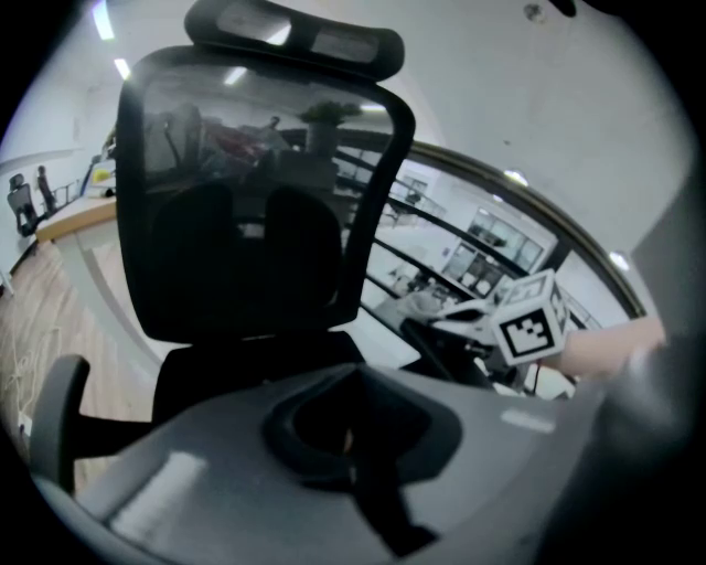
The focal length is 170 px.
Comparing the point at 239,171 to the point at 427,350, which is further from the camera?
the point at 427,350

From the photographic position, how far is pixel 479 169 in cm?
36.4

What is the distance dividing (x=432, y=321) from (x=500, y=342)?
0.12m

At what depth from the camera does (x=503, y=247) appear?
3917 mm

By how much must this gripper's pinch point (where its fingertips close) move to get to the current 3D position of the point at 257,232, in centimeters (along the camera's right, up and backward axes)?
(-15.7, 13.3, -11.9)

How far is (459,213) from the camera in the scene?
4571 mm

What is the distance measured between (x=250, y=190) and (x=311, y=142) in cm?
11.8

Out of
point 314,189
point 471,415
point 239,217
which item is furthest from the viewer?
point 314,189

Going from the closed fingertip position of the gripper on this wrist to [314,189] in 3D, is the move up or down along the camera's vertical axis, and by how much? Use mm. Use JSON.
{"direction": "up", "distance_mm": 205}

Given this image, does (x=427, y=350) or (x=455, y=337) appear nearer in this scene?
(x=455, y=337)

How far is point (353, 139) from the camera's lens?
0.23 m

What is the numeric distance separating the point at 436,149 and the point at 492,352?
589 millimetres

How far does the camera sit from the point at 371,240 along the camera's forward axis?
1.045ft

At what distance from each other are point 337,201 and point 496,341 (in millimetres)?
306

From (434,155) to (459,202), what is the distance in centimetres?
557.2

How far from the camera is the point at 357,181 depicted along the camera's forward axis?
266 mm

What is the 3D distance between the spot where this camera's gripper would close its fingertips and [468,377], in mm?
234

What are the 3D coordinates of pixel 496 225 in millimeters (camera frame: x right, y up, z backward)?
(4235, 1733, -3877)

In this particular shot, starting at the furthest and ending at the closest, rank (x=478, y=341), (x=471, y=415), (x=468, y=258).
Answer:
(x=468, y=258) > (x=478, y=341) > (x=471, y=415)

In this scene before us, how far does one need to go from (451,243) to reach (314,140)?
19.211 ft

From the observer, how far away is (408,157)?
0.49 metres

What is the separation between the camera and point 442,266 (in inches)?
198.74

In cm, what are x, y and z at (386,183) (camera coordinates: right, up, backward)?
(6.2, 19.1, -28.5)

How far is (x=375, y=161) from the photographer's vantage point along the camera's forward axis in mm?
262

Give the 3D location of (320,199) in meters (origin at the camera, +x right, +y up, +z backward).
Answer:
(-0.055, 0.139, -0.252)

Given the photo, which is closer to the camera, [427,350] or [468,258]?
[427,350]

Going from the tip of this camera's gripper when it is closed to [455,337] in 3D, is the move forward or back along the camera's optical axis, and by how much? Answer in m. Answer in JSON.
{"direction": "forward", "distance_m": 0.104}
